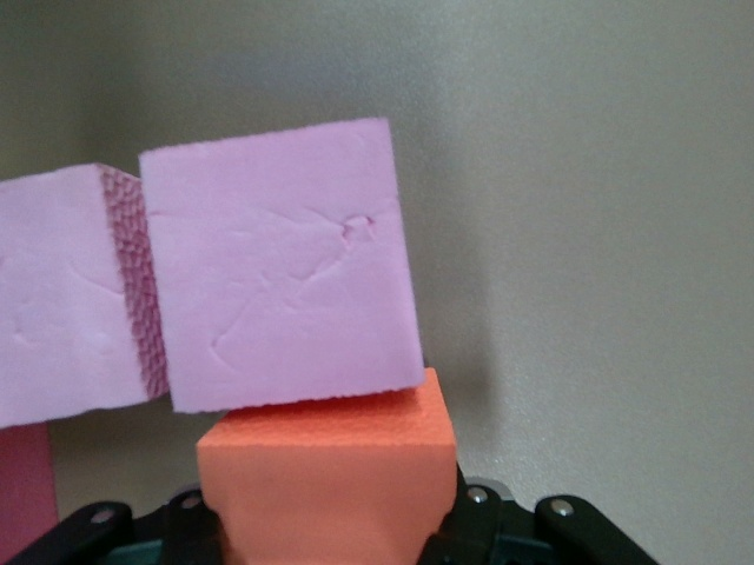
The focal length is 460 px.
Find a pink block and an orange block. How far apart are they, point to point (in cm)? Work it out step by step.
Pink block: pixel (276, 228), depth ≈ 10.4 cm
Orange block: pixel (338, 482), depth ≈ 9.9 cm
Offset across the image ≈ 5.8 cm
Depth offset = 10.4 − 9.9 = 0.5 cm
Straight-line distance = √(offset across the image² + depth offset²) = √(5.8² + 0.5²) = 5.8 cm
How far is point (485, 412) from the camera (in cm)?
16.3
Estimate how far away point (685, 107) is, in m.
0.158
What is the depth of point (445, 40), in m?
0.161
